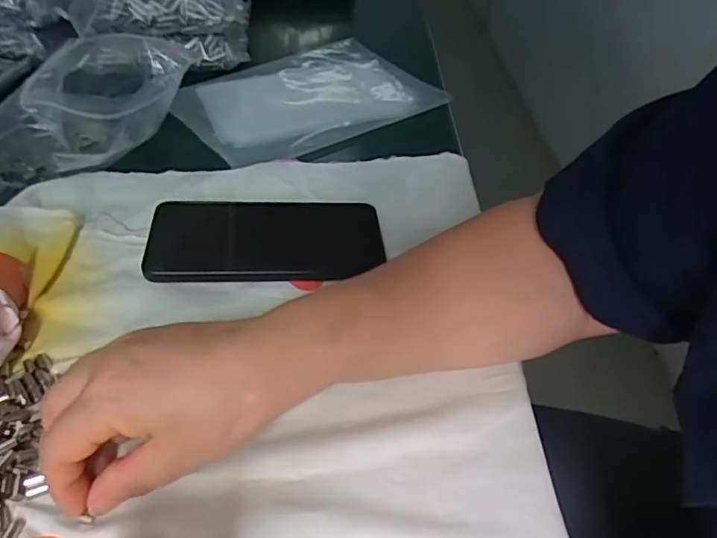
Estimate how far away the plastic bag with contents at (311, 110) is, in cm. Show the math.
Edges: (171, 112), (449, 96)
Real span ≈ 29.5 cm
Span in the image = √((449 − 171)² + (112 − 96)²) = 278 px
Focal length ≈ 530 px
Distance = focal length × real span / span in the image = 530 × 29.5 / 278 = 56.2 cm
